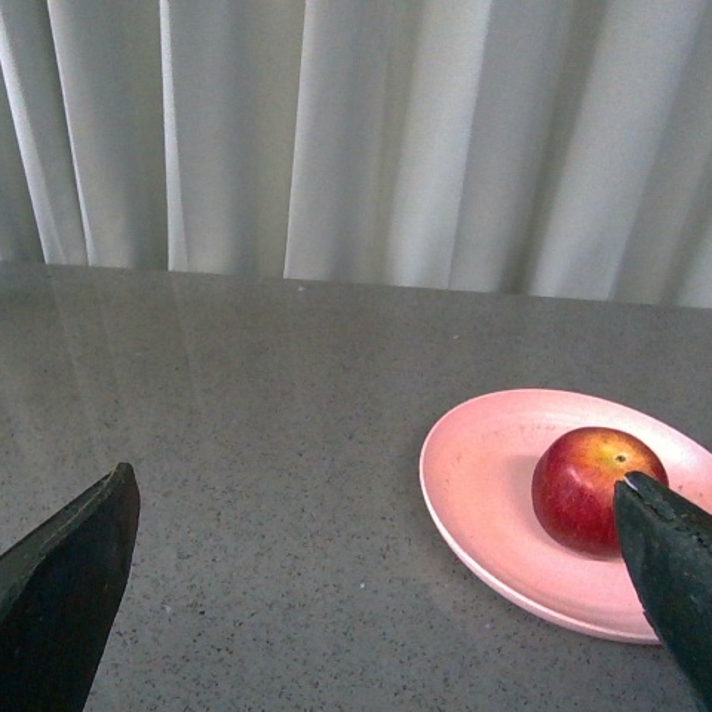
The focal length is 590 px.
Q: Going to the apple and then back again, does the gripper move rightward first, in the camera's view?
A: yes
Q: If the camera pans right, does the apple leave the frame earlier or later than whatever is at the centre right now?
A: later
